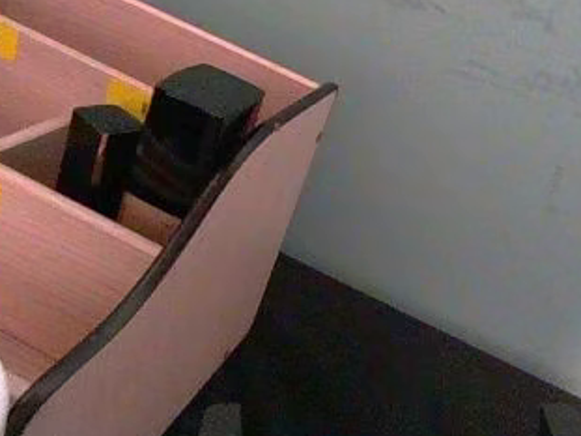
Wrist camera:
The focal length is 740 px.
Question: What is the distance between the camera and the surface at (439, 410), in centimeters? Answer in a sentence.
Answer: I'd say 36.7 centimetres.

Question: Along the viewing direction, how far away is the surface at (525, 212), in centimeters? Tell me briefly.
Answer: Approximately 39.9 centimetres.

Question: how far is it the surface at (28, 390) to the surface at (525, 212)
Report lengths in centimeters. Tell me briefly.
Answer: About 29.2 centimetres.

